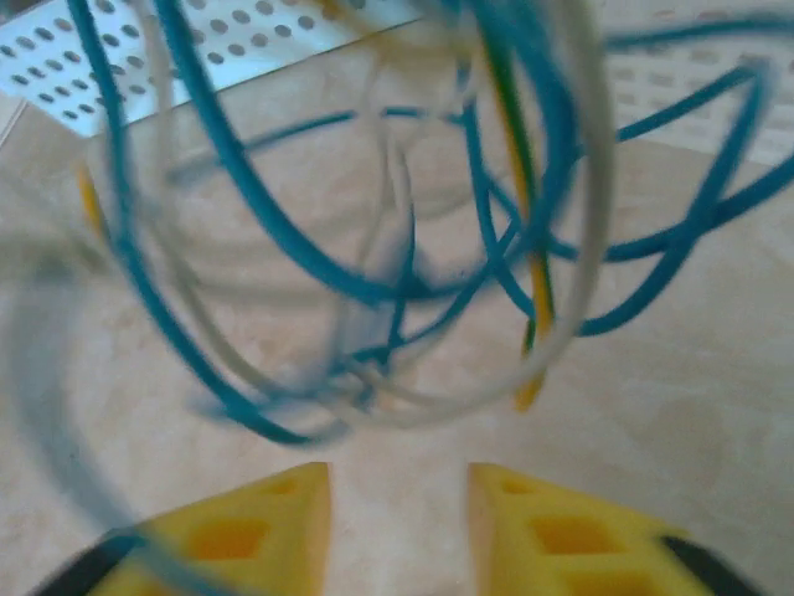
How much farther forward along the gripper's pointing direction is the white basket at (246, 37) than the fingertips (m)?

About 0.231 metres.

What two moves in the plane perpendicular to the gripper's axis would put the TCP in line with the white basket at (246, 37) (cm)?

Go 8.2 centimetres to the left and 8.8 centimetres up.

